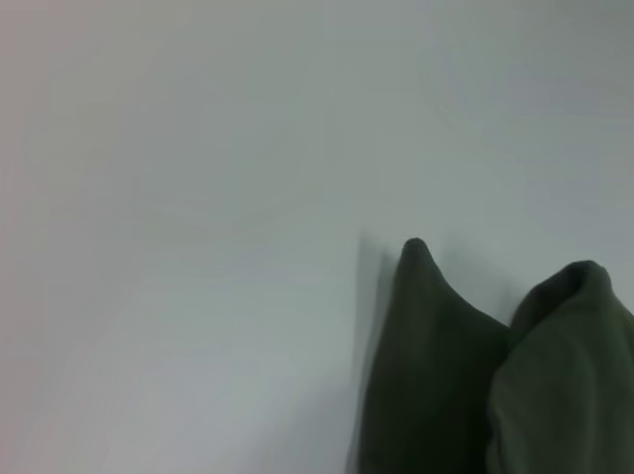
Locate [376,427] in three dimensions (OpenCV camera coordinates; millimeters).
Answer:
(19, 62, 282)

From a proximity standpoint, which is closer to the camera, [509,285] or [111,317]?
[111,317]

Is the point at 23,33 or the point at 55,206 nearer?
the point at 55,206

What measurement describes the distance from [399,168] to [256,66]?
0.077 meters

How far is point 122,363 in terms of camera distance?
0.242 m

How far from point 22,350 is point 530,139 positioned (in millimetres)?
333

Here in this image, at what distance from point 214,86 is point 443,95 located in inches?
6.12

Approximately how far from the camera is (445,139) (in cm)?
43.1

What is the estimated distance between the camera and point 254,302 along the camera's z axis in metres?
0.286

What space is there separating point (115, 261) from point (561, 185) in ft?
0.928

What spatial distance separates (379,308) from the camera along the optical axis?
0.320 m

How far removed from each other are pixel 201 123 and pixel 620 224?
0.848ft

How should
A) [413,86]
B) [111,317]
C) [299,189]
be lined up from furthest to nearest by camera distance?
1. [413,86]
2. [299,189]
3. [111,317]

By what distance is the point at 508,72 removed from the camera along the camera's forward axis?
0.531 meters

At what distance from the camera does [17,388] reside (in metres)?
0.220

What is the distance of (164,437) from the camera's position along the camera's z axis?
234 mm

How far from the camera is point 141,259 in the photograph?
271 mm

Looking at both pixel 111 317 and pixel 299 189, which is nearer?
pixel 111 317

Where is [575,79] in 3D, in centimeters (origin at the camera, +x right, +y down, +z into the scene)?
(17.2, -10.5, 58.7)

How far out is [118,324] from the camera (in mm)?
250

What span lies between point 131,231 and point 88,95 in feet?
0.197

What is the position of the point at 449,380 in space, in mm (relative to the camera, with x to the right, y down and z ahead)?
(47, 51, 308)

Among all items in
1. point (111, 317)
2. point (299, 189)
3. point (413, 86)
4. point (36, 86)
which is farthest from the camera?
point (413, 86)
